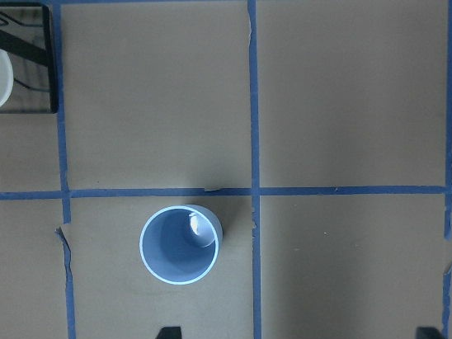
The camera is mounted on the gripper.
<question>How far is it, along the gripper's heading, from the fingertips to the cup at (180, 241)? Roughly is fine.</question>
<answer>31 centimetres.</answer>
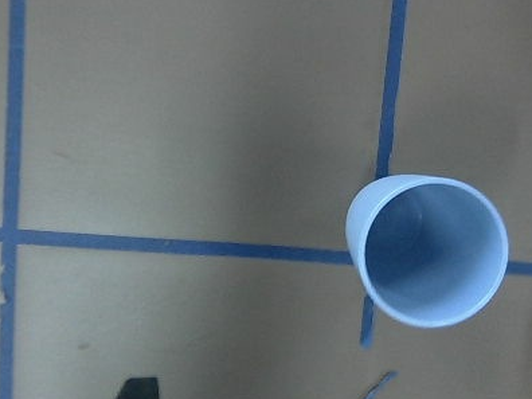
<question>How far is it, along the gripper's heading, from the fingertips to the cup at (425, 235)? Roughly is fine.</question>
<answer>26 centimetres.</answer>
